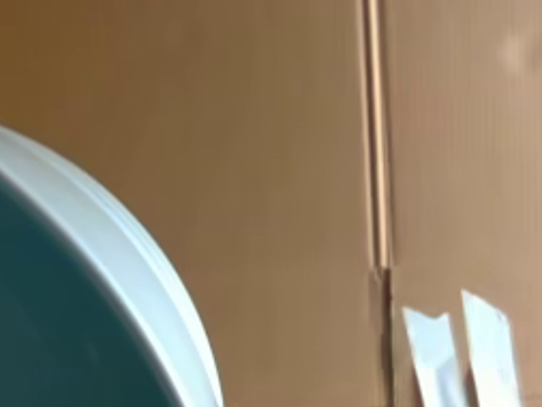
For the log: distance between pixel (211, 97) and pixel (264, 303)?
[a] 237 mm
[b] 1023 mm
[c] 493 mm
[a] 237 mm
How far from the camera would you say pixel (318, 322) is?
[a] 1727 mm
[b] 370 mm
[c] 3734 mm
[d] 799 mm
[d] 799 mm
What distance is pixel (211, 97) from the camera at?
[a] 487 mm
[b] 746 mm
[b] 746 mm
What is the distance between the camera and pixel (264, 303)?
[a] 790 mm
[b] 1397 mm
[c] 4370 mm
[d] 2471 mm
[a] 790 mm
Taking 300 mm as the threshold, is pixel (163, 178) beyond it from the camera?
[a] No
[b] Yes
[b] Yes
